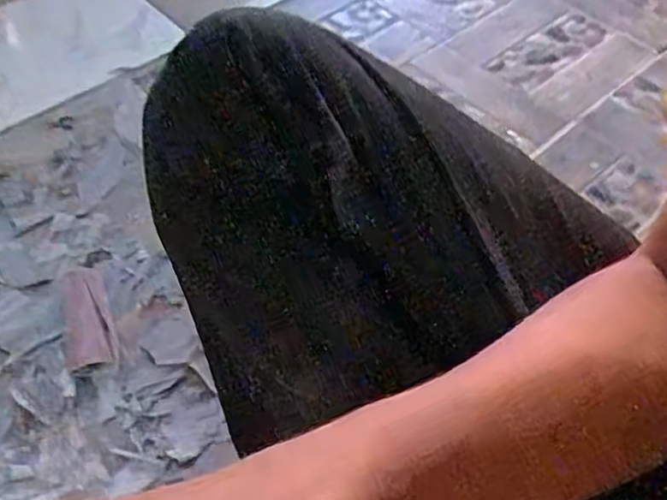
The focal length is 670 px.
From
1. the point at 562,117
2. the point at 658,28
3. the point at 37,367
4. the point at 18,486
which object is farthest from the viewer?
the point at 658,28

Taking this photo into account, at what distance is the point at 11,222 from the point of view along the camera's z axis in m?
0.656

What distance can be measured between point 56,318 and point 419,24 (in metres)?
0.598

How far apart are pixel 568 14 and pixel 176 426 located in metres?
0.755

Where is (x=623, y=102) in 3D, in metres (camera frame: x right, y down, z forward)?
(0.351, -0.179, 0.808)

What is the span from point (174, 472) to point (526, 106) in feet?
1.842

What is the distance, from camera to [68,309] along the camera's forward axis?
1.924 ft

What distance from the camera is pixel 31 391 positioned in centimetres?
54.5

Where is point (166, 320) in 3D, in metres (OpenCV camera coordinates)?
(-0.147, 0.062, 0.590)

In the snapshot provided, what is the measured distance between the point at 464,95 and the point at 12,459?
60.4 centimetres

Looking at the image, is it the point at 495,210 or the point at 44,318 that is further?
the point at 44,318

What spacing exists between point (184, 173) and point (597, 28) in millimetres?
729

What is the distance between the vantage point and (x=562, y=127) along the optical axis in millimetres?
769

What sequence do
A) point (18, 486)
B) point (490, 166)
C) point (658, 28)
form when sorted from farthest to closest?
point (658, 28), point (18, 486), point (490, 166)

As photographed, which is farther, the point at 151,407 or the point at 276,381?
the point at 151,407

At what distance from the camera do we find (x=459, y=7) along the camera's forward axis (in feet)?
3.059

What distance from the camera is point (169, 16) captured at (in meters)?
0.863

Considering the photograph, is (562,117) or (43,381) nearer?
(43,381)

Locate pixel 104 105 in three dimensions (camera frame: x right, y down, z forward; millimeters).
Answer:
(-261, -164, 762)

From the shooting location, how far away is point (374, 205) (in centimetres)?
41.5

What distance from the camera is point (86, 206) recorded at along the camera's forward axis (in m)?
0.671

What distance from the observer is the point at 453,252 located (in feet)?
1.435

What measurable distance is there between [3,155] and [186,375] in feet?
1.075
